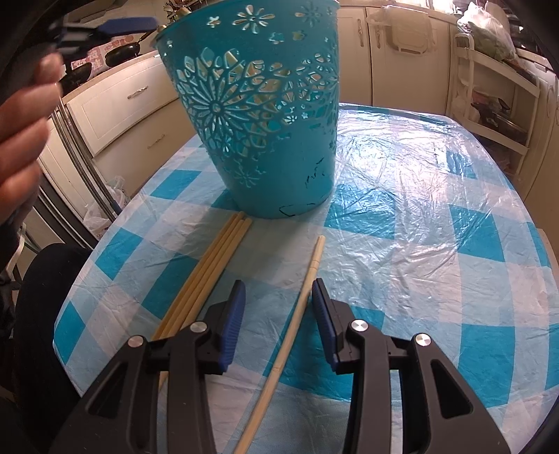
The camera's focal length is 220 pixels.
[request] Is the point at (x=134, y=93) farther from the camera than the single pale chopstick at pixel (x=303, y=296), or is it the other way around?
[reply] The point at (x=134, y=93).
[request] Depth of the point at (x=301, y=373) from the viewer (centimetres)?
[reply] 9.7 cm.
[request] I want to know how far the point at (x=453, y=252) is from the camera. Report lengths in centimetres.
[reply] 12.2 cm.
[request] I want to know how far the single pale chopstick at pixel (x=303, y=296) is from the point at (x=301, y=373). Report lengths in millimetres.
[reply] 47 mm.
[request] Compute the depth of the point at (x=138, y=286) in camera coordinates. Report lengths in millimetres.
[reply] 152 mm.
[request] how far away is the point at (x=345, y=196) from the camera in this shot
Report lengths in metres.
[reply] 0.180 m.
